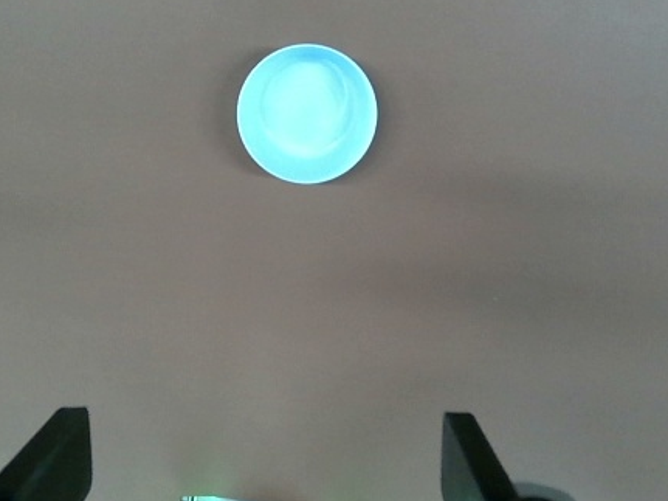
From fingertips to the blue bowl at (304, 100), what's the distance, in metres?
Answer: about 0.418 m
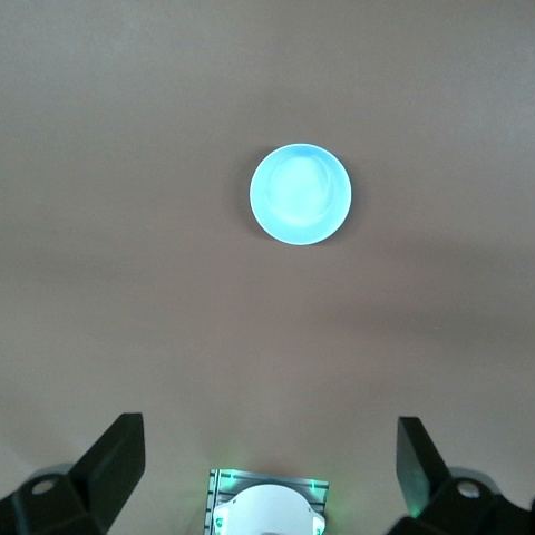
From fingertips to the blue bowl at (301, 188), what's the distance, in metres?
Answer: about 0.417 m
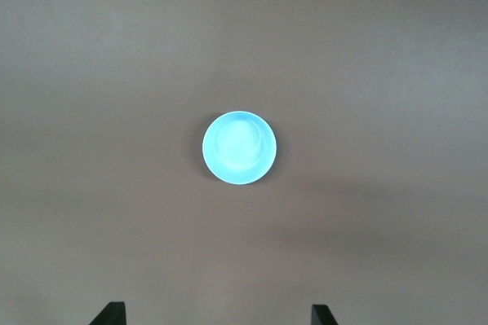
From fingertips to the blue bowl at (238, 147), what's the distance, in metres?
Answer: about 0.417 m
